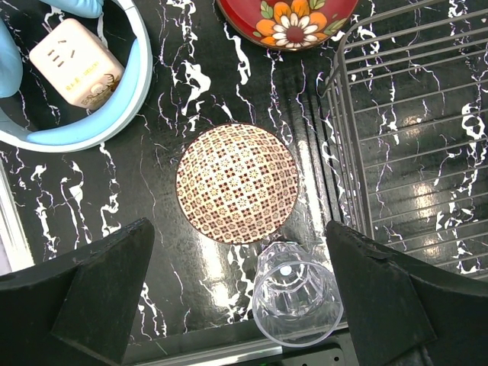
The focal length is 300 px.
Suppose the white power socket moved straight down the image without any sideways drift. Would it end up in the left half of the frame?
Yes

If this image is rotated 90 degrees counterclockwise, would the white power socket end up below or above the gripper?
Below

